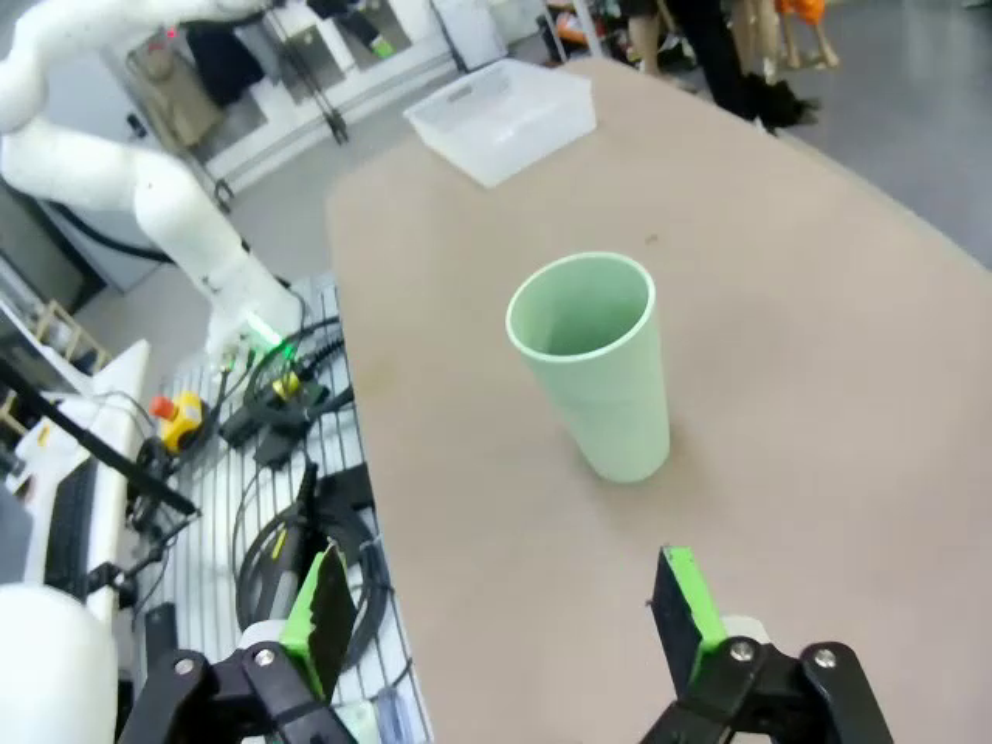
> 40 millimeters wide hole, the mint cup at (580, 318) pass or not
no
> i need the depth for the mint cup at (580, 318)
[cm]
approximately 36.5 centimeters
